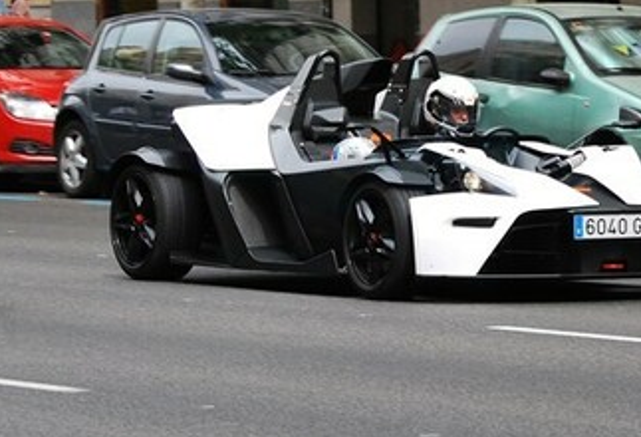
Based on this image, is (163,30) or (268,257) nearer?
(268,257)

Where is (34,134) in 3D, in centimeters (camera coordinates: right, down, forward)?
(-249, -74, 2680)

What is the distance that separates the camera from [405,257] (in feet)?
49.3

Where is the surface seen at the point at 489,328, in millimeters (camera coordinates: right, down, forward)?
(773, 505, 14041)

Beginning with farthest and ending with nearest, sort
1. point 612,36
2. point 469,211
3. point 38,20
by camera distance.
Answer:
point 38,20 → point 612,36 → point 469,211

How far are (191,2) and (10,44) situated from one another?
422cm

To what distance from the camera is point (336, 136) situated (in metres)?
16.1

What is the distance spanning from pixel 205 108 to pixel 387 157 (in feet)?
5.76

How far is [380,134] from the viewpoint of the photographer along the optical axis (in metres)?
15.6

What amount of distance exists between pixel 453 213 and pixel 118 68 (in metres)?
10.4

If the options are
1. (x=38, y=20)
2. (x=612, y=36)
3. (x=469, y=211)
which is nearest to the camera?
(x=469, y=211)

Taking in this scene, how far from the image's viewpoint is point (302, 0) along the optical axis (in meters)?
38.0

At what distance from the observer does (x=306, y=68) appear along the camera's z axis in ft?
53.0

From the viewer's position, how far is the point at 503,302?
15410 mm

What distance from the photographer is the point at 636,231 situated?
15028 millimetres

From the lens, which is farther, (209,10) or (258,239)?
(209,10)

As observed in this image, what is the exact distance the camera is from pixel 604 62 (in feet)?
71.5

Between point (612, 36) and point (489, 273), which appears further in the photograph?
point (612, 36)

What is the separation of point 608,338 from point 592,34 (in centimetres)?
889

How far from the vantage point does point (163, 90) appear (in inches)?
954

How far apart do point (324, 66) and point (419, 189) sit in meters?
1.43

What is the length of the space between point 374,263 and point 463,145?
0.77 m

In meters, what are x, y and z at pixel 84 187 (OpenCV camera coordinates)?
(-1.99, -0.26, 25.86)
